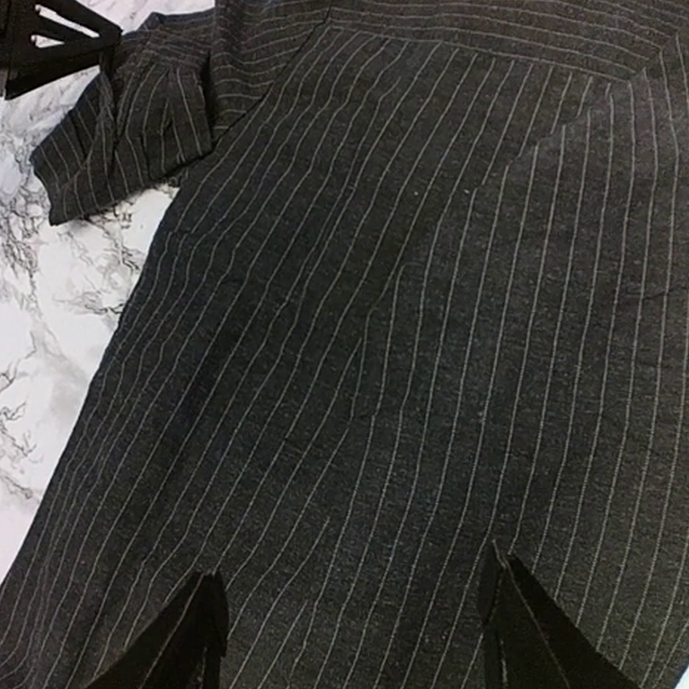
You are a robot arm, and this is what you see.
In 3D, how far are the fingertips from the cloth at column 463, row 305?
Around 13.9 cm, I'd say.
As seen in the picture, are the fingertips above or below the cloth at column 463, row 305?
In the picture, the fingertips are below the cloth at column 463, row 305.
